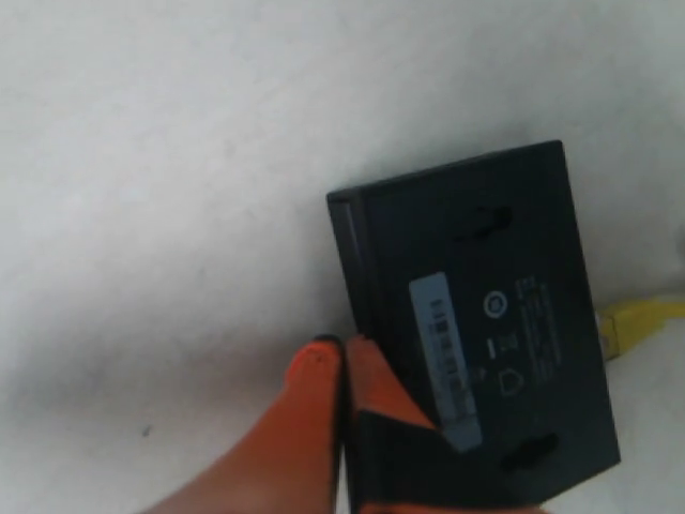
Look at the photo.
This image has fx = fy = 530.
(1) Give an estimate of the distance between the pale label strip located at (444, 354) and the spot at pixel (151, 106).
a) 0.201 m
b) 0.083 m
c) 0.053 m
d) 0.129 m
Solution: b) 0.083 m
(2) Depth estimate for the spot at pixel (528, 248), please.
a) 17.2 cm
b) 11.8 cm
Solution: b) 11.8 cm
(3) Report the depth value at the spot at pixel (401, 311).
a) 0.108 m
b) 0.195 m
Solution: a) 0.108 m
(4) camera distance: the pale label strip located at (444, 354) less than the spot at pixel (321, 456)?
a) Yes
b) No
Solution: b) No
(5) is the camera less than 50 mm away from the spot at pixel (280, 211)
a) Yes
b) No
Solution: b) No
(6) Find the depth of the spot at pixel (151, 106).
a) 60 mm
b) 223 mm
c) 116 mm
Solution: c) 116 mm
